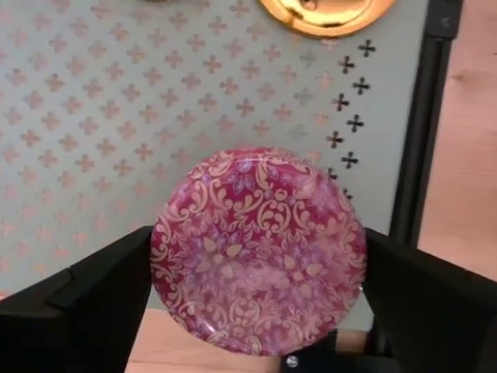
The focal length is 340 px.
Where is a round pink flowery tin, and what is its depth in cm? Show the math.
Position in the image: (258, 252)
Opposite edges: (166, 204), (352, 304)
Apparent span = sqrt((352 - 166)^2 + (304 - 204)^2) = 211 px
True span ≈ 5.7 cm
Distance = focal length * true span / apparent span = 340 * 5.7 / 211 = 9.2 cm
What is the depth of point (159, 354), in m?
0.292
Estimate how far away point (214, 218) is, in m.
0.087
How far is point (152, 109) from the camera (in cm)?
14.0
